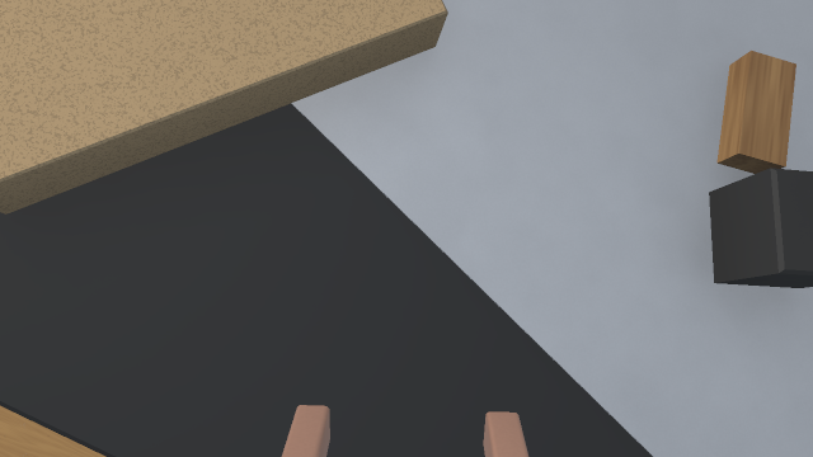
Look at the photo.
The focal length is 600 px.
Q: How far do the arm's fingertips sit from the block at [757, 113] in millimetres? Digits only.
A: 211
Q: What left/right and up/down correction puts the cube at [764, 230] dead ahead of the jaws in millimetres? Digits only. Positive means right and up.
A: 135, 24
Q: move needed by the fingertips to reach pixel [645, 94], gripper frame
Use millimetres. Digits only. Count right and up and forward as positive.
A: 105, 67, 148
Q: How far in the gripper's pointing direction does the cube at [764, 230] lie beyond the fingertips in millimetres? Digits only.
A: 89
